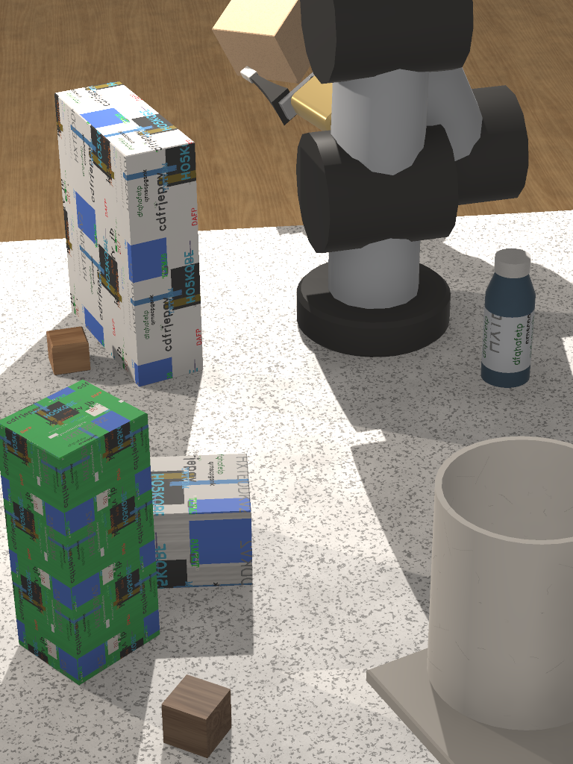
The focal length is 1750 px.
1. How much distance separates the camera from the box @ 80,528, in meters? Round it.
1.1 m
2. depth of the spot at pixel 229,274
(in meters) Round it.
1.7 m
3. Compute the depth of the block @ 196,715 in camera coordinates. (in meters) Round it.
1.1 m
4. what is the distance from camera to the spot at pixel 74,291 minus the distance to the spot at pixel 36,563
(in meters) Round it.
0.5 m
5. What's the camera's distance to the bottle @ 508,321, in meters? Round it.
1.5 m
6. What depth does the camera see the spot at pixel 378,342 at, in meters? Round it.
1.5 m
7. Find the depth of the spot at pixel 124,169. (in meters) Round it.
1.4 m
